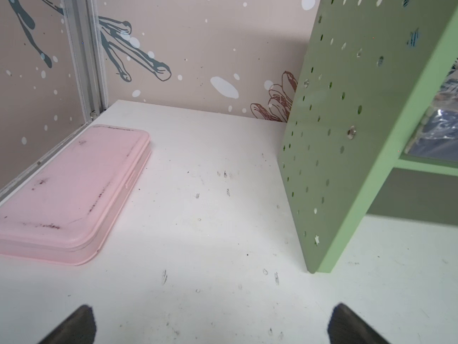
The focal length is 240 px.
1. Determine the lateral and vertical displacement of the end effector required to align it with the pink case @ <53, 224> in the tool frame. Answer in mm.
129 left; 33 down
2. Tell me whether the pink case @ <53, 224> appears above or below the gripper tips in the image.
above
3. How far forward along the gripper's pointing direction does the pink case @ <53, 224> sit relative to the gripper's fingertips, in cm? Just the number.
10.2
